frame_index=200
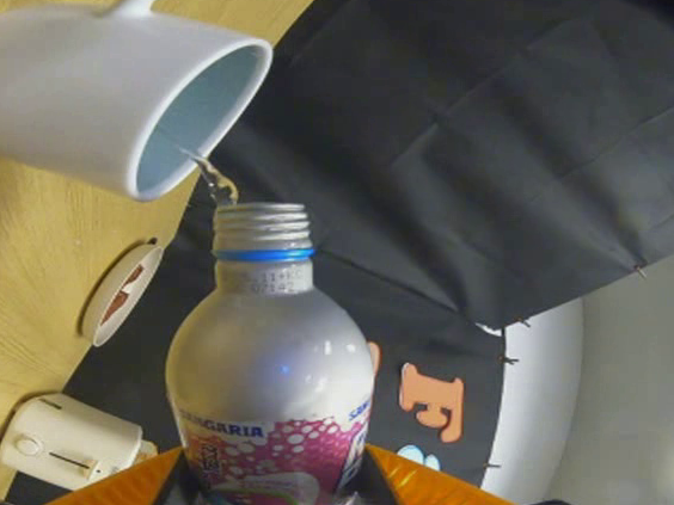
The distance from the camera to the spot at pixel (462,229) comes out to 93.8 centimetres.
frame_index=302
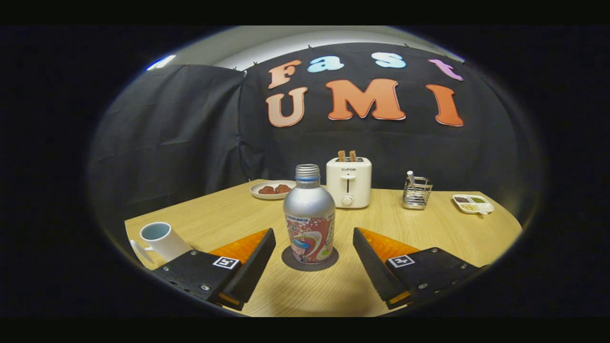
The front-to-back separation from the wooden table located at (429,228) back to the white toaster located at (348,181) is 15.2 centimetres.
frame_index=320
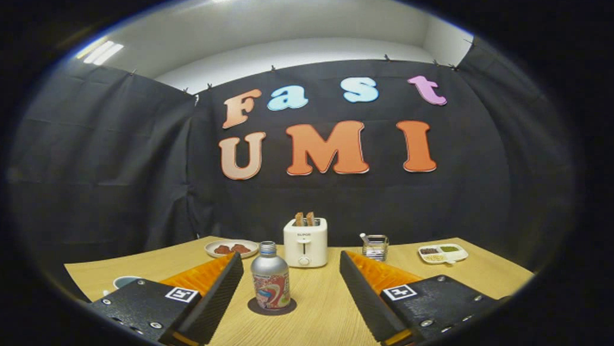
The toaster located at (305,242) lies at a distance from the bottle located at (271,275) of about 25.4 centimetres.
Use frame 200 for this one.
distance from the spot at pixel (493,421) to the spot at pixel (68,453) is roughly 125.1 centimetres
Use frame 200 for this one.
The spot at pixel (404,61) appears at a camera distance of 66.7 centimetres.
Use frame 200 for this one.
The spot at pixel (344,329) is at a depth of 10.7 centimetres.
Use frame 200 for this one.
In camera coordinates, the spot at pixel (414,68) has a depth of 67.5 centimetres.
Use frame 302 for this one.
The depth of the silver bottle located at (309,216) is 18.8 centimetres.
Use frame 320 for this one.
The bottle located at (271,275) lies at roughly 26.5 centimetres from the camera.
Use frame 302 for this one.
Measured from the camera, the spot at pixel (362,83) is 57.5 centimetres away.
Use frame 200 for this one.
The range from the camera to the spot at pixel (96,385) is 64.4 centimetres.
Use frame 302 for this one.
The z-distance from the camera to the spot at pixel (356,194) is 43.0 centimetres.
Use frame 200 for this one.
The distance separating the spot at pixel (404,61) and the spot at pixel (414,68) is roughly 2.4 centimetres.
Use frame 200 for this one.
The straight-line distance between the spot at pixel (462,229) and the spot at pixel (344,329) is 89.1 centimetres.
